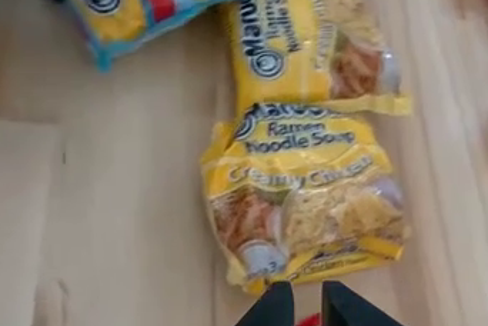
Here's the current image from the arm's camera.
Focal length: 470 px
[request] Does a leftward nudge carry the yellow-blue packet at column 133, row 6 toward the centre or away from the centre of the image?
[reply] away from the centre
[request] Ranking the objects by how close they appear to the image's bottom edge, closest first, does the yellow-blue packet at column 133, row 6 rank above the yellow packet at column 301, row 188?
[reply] no
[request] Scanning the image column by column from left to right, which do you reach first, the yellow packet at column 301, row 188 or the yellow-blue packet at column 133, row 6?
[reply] the yellow-blue packet
